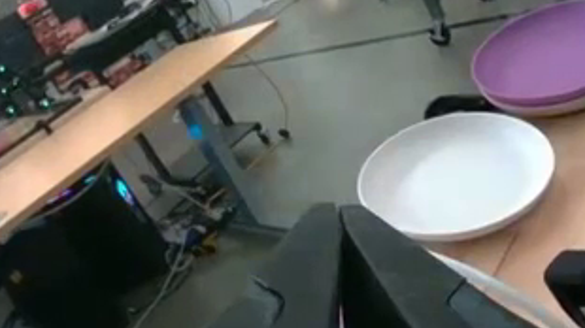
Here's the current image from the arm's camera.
the spot at pixel (159, 17) camera distance = 2.93 metres
camera-to-spot at pixel (365, 21) distance = 4.29 metres
measured depth of the spot at pixel (329, 153) = 2.95 metres
range the spot at pixel (227, 295) to the spot at pixel (446, 125) = 1.80 metres
closest between the spot at pixel (557, 274) and the spot at pixel (551, 140) = the spot at pixel (557, 274)
the spot at pixel (446, 125) distance to camera = 0.69 metres
